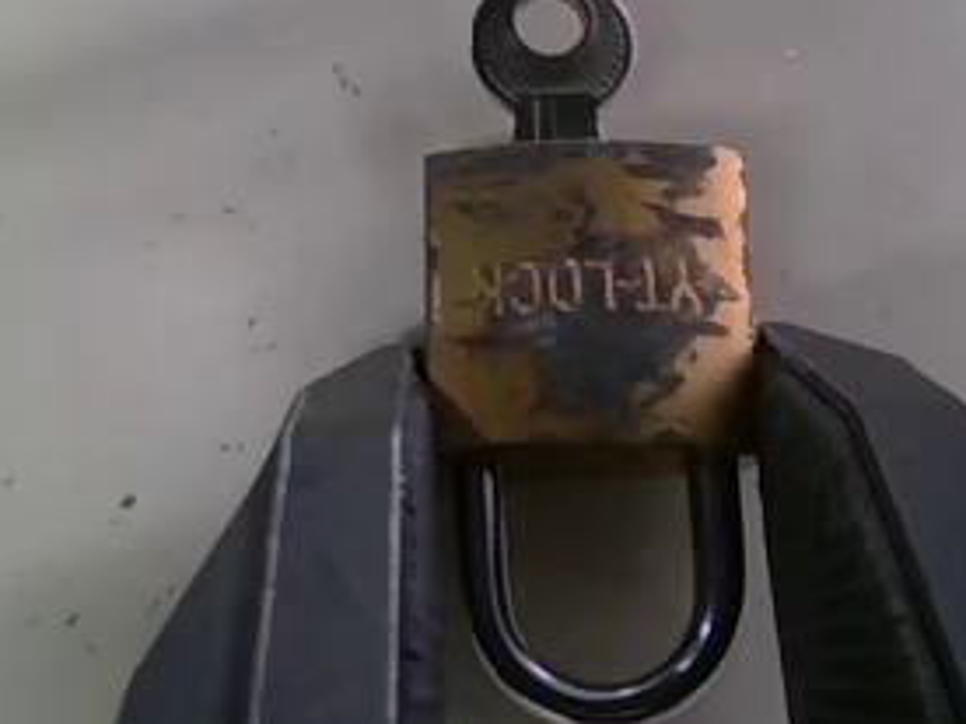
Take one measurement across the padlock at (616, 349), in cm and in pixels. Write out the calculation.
Physical span ≈ 2.2 cm
Edges: (428, 349), (754, 349)
Span in the image = 754 - 428 = 326 px
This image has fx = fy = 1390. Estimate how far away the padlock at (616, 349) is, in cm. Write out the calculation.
Depth = focal length · physical span / span in the image = 1390 · 2.2 / 326 = 9.4 cm
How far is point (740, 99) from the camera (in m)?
0.115
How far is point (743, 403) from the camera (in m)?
0.092
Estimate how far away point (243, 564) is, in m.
0.071
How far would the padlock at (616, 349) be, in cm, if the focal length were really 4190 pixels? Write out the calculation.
Depth = focal length · physical span / span in the image = 4190 · 2.2 / 326 = 28.3 cm
